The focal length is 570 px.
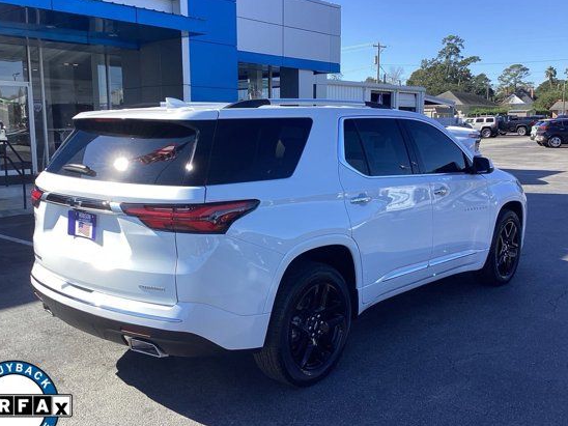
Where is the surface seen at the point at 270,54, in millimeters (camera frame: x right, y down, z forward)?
(-435, -4912, 17655)

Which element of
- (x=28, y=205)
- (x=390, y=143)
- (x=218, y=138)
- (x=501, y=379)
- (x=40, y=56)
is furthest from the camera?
(x=40, y=56)

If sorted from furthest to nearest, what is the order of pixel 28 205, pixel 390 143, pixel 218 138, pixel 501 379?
pixel 28 205, pixel 390 143, pixel 501 379, pixel 218 138

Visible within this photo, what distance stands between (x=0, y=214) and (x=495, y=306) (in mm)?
8884

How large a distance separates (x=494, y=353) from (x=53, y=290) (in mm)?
3246

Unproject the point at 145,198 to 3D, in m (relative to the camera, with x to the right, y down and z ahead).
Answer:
(-0.77, -0.08, 3.18)

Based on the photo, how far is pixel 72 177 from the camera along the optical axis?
12.1ft

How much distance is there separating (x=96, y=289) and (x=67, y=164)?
929mm

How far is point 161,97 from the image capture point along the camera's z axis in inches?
574

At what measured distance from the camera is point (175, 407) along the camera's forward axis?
3590 millimetres

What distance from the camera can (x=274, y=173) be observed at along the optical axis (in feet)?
11.7

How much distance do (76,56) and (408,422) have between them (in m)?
15.1

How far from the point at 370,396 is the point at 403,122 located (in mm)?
2331

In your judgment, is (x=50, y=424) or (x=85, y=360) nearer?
(x=50, y=424)

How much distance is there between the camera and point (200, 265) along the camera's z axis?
10.3 ft

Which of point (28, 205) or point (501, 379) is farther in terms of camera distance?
point (28, 205)

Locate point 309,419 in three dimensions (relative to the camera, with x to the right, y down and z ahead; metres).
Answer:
(0.15, 1.25, 3.45)

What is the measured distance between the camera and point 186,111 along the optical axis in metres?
3.43

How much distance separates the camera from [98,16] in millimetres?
11177

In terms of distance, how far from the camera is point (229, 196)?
10.6 feet

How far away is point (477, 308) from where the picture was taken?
5453 mm

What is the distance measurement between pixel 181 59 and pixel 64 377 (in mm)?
11044

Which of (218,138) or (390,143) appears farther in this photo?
(390,143)
